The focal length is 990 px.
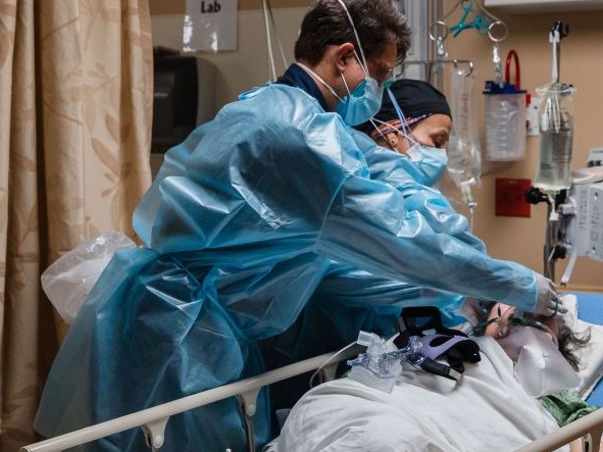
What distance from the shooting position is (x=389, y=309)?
84.1 inches

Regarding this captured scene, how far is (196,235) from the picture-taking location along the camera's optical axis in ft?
6.12

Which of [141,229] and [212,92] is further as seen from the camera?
[212,92]

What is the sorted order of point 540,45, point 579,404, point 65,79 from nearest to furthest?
1. point 579,404
2. point 65,79
3. point 540,45

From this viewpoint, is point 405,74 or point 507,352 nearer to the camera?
point 507,352

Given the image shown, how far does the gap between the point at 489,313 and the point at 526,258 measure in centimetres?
118

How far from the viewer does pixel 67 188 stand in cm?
233

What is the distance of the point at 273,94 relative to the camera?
1.87 m

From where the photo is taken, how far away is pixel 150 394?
1.95m

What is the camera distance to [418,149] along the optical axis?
2354mm

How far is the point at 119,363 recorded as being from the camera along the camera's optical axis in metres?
1.98

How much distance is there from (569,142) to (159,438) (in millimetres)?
1203

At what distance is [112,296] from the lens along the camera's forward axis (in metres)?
1.97

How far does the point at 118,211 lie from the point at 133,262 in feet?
1.84

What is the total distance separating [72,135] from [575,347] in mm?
1228

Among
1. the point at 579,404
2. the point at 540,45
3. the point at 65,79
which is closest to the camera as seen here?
the point at 579,404

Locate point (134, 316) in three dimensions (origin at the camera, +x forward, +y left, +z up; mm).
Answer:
(1968, 322, -175)

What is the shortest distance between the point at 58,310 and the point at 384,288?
703mm

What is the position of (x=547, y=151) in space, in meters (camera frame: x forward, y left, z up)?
(2.34, -0.59, 0.18)

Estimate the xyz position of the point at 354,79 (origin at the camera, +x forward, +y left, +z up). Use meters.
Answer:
(2.18, -0.12, 0.32)

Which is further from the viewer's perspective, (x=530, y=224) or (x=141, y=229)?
(x=530, y=224)

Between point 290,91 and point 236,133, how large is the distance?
147 mm

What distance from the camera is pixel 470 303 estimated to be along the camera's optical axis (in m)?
2.21
